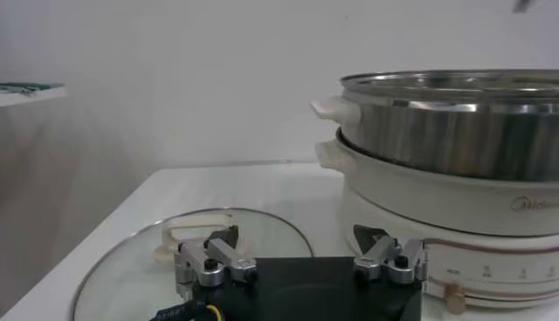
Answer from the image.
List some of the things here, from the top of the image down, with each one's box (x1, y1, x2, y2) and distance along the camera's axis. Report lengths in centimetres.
stainless steel steamer pot: [312, 70, 559, 181], 22.2 cm
white electric cooker: [311, 70, 559, 314], 24.1 cm
glass pot lid: [70, 208, 314, 321], 35.2 cm

